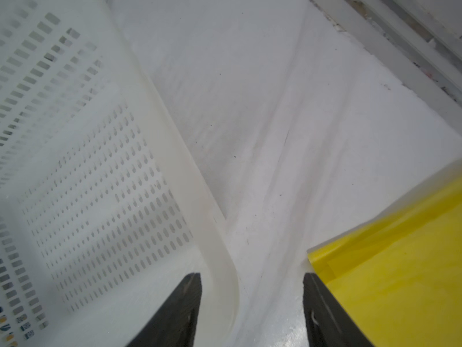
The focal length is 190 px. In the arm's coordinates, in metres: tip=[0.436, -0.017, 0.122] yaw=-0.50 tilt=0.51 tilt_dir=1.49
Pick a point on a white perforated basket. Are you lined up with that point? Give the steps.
White perforated basket: pixel (103, 219)
Spot straight below the gripper: (276, 227)
Offset right in the picture ≈ -0.212 m
Offset up in the picture ≈ -0.004 m
Picture right, in the arm's axes = (cos(yaw), sin(yaw)) = (cos(-0.50), sin(-0.50)) = (0.878, -0.479)
Picture up, in the arm's axes = (-sin(yaw), cos(yaw)) = (0.479, 0.878)
Move = offset right × picture right + offset up × picture up = -0.212 × (0.878, -0.479) + (-0.004) × (0.479, 0.878) = (-0.188, 0.098) m
New position = tip + move = (0.436, -0.017) + (-0.188, 0.098) = (0.248, 0.081) m
Length of the move = √((-0.188)² + 0.098²) = 0.212 m
Lined up (within 0.02 m)? 0.212 ≥ 0.02, so no
